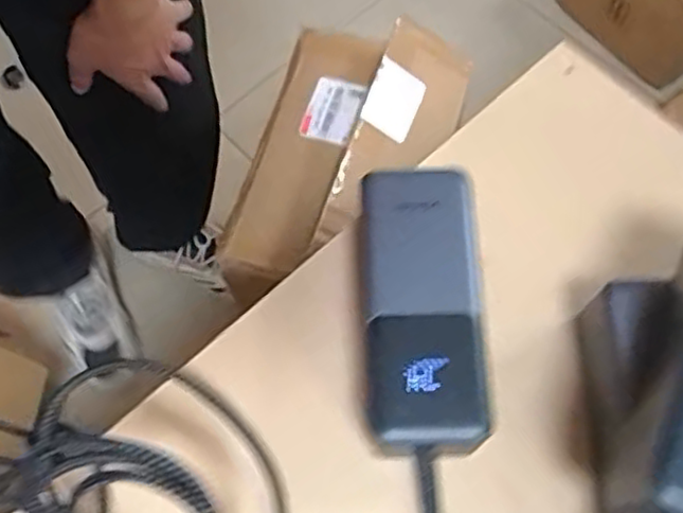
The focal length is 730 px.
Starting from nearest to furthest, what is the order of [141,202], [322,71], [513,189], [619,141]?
[619,141] < [513,189] < [322,71] < [141,202]

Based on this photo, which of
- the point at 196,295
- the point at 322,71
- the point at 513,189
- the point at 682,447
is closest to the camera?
the point at 682,447

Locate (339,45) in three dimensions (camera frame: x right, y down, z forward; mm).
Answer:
(-2, -242, 836)

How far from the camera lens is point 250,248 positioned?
2.536 feet

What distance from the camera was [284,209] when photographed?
78.6 centimetres

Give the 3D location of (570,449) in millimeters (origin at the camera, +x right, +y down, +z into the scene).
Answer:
(109, 93, 349)

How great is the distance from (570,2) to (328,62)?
76.5cm

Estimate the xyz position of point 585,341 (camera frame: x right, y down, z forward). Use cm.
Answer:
(11.9, 4.2, 35.6)

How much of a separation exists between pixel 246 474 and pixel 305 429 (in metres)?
0.035

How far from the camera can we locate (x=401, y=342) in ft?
1.046

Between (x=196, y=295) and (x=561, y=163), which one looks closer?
(x=561, y=163)

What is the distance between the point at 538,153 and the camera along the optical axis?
464 mm

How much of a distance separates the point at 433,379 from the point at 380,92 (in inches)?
19.35

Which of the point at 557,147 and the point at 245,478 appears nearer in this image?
the point at 245,478

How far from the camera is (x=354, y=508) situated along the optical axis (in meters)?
0.343

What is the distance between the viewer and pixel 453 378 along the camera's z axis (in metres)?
0.316

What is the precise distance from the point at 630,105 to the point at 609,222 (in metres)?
0.068

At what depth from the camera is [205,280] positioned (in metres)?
1.132

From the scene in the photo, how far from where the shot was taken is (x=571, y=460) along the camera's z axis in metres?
0.348

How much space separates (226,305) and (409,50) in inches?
22.73

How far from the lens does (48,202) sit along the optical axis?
36.31 inches

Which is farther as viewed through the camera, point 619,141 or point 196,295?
point 196,295

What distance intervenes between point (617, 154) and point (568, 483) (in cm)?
19.4
